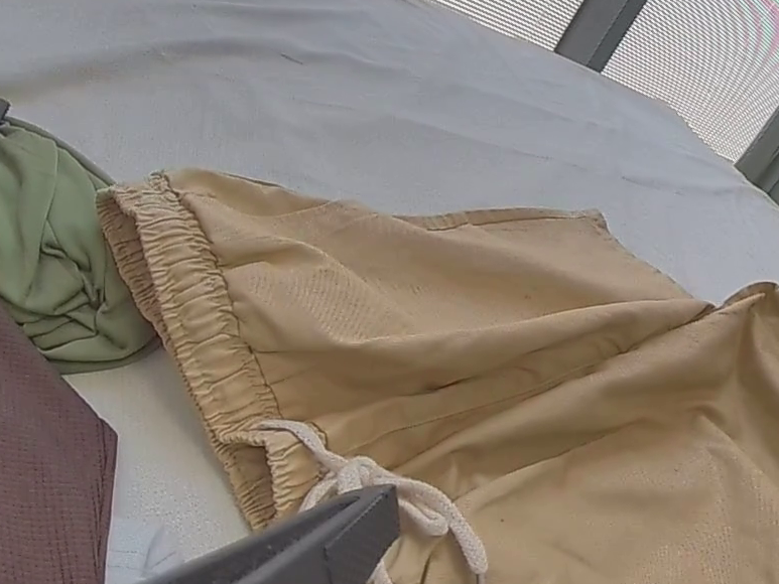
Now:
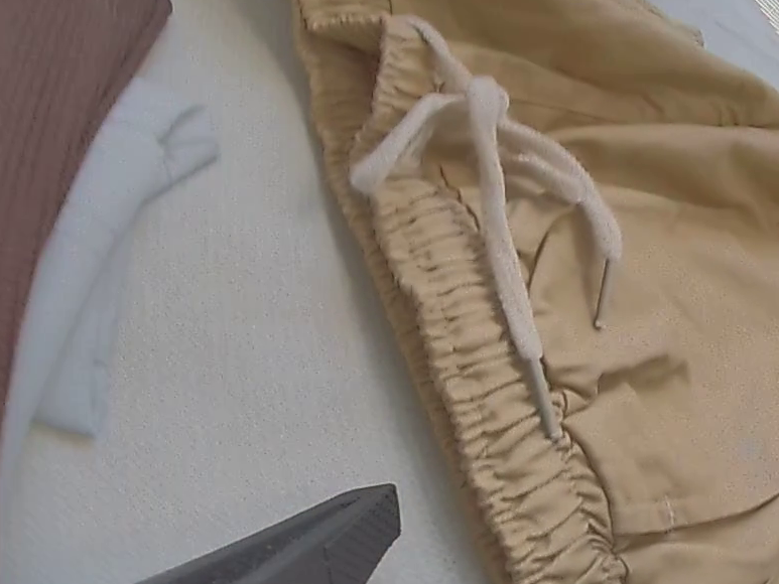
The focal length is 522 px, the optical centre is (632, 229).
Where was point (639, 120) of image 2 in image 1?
[515, 395]
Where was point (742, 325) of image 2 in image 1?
[643, 544]
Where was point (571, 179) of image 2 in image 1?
[438, 516]
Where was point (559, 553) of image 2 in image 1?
out of view
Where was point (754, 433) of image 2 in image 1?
out of view
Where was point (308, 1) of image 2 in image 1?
[211, 417]
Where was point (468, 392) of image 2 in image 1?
out of view
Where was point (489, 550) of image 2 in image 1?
out of view
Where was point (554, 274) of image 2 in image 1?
out of view
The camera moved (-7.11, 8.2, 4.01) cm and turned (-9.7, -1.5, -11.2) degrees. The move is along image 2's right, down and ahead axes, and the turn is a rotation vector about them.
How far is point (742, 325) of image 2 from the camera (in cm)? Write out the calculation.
Same point in image 1: (643, 544)
Lens distortion: too large to triangulate
Depth ≈ 25.5 cm
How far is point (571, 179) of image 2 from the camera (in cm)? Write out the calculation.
Same point in image 1: (438, 516)
Lens distortion: too large to triangulate
Depth ≈ 16.6 cm
